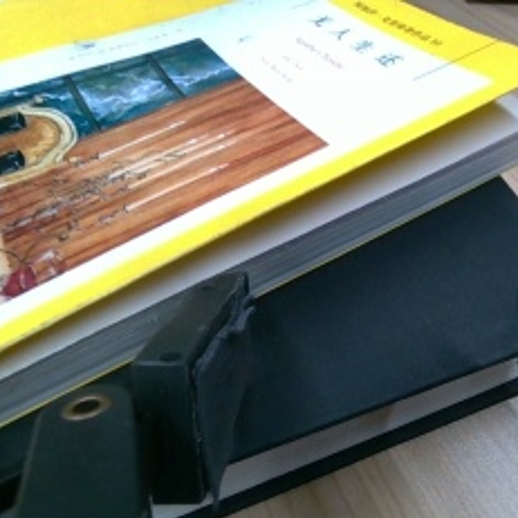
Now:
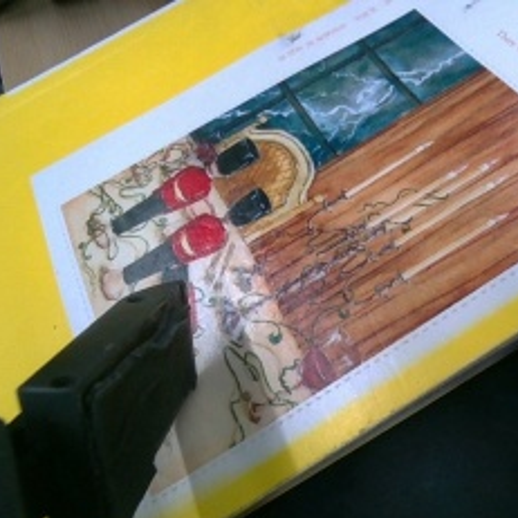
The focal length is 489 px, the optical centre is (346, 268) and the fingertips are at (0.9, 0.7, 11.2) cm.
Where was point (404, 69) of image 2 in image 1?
[178, 75]
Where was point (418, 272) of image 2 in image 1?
[141, 204]
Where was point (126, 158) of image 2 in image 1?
out of view
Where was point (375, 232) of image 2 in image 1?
[114, 180]
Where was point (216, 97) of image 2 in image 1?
out of view
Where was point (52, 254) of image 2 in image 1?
out of view
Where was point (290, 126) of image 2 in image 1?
[64, 107]
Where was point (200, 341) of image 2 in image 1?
out of view
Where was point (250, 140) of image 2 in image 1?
[21, 114]
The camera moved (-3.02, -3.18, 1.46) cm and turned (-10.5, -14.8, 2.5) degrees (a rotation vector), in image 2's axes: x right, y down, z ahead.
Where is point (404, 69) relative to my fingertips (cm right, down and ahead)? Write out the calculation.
Match in image 1: (178, 75)
Lens distortion: small
Corrected for the turn = (178, 75) rotated by (10.5, 14.8, -2.5) degrees = (292, -18)
Disparity in x = 292 − 404 = -112 px
Pixels from centre = 292 − 346 = -54 px
Depth = (focal length × move right − pixels from centre × move ahead) ÷ disparity = (489 × (-3.02) − (-54) × 1.46) ÷ (-112) = (-1476.78 − (-78.84)) ÷ (-112) = -1397.94 ÷ (-112) = 12.5 cm
Right of the camera = (x − centre x) × depth ÷ focal length = (404 − 346) × 12.5 ÷ 489 = 1.5 cm
Down from the camera = (y − centre y) × depth ÷ focal length = (69 − 268) × 12.5 ÷ 489 = -5.1 cm
From the fingertips = (right, down, depth) − fingertips = (1.5, -5.1, 12.5) − (0.9, 0.7, 11.2) = (0.6, -5.8, 1.3) cm
If I closed now, would that point be between the fingertips? no
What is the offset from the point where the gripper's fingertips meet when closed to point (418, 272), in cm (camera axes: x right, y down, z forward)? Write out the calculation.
Match in image 1: (141, 204)
Lens distortion: small
Corrected for the turn = (141, 204) rotated by (10.5, 14.8, -2.5) degrees = (269, 123)
Disparity in x = 269 − 418 = -149 px
Pixels from centre = 269 − 346 = -77 px
Depth = (focal length × move right − pixels from centre × move ahead) ÷ disparity = (489 × (-3.02) − (-77) × 1.46) ÷ (-149) = (-1476.78 − (-112.42)) ÷ (-149) = -1364.36 ÷ (-149) = 9.2 cm
Right of the camera = (x − centre x) × depth ÷ focal length = (418 − 346) × 9.2 ÷ 489 = 1.4 cm
Down from the camera = (y − centre y) × depth ÷ focal length = (272 − 268) × 9.2 ÷ 489 = 0.1 cm
From the fingertips = (right, down, depth) − fingertips = (1.4, 0.1, 9.2) − (0.9, 0.7, 11.2) = (0.5, -0.6, -2.0) cm
If I closed now, would that point be between the fingertips? maybe
